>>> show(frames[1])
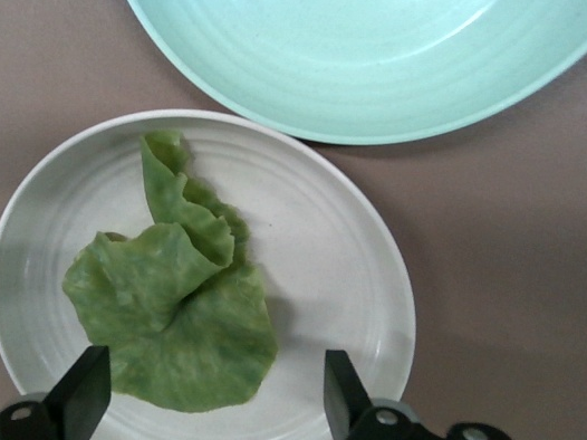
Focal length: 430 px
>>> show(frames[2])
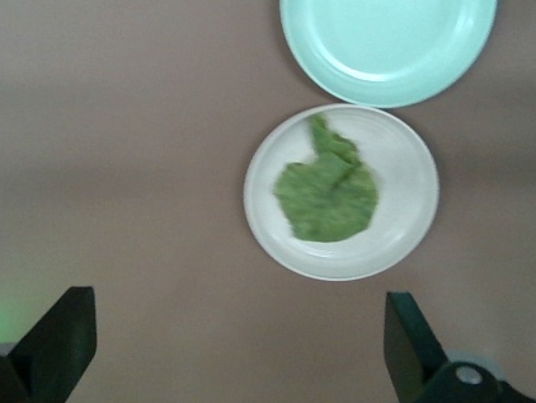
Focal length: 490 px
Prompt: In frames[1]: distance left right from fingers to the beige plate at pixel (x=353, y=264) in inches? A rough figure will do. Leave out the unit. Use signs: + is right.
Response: +2

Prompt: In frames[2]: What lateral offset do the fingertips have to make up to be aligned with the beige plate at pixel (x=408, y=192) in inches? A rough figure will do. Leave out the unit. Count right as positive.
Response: +6

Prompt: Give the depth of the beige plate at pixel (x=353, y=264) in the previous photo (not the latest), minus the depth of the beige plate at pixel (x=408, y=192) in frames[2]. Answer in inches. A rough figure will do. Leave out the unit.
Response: -13

